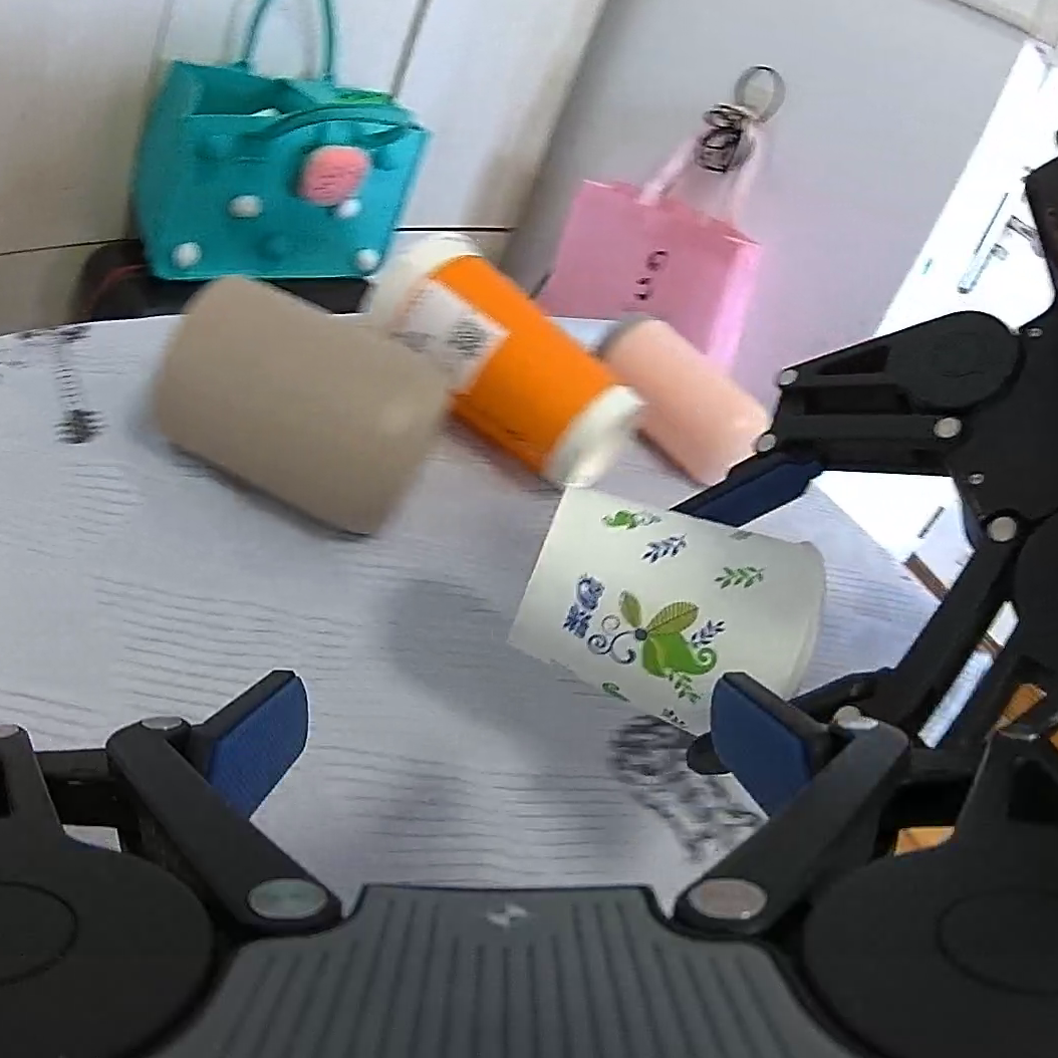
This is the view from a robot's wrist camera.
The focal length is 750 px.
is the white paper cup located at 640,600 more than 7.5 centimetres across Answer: No.
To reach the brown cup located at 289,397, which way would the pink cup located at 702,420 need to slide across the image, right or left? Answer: Left.
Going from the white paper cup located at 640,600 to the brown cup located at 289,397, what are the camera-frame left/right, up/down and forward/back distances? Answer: Left by 11.2 centimetres, up by 6.4 centimetres and forward by 7.0 centimetres.
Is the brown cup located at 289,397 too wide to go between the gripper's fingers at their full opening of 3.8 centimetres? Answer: Yes.
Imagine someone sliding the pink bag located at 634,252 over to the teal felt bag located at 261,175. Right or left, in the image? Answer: Left.
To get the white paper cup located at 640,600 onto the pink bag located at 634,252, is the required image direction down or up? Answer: Up.
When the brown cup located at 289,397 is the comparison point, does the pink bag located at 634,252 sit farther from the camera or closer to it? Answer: Farther.
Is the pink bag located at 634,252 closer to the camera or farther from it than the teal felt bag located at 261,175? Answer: Farther.
